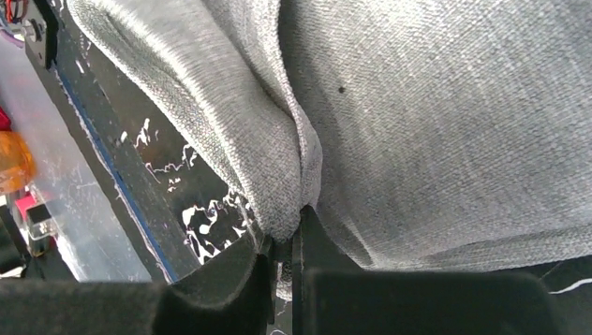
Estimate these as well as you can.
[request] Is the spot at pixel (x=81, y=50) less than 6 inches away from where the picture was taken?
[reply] no
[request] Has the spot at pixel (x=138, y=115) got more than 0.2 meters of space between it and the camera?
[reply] yes
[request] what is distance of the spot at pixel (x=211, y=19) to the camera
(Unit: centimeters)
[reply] 14.1
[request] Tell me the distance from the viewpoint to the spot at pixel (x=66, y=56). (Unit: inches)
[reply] 14.0
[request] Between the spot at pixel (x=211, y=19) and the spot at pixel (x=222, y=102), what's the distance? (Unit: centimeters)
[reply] 3.3
